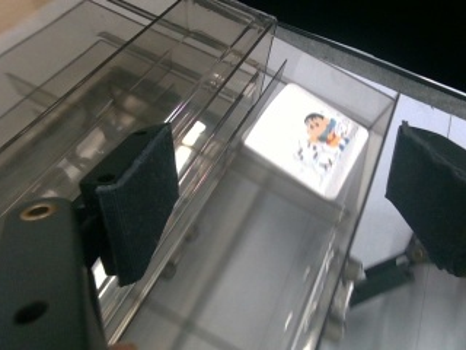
Test: the cartoon card at pixel 310,140 width greater than 4 cm? (Y/N) Y.
How far is the cartoon card at pixel 310,140 from me, looking through this camera? Answer in centimetres. A rough figure will do. 18 cm.
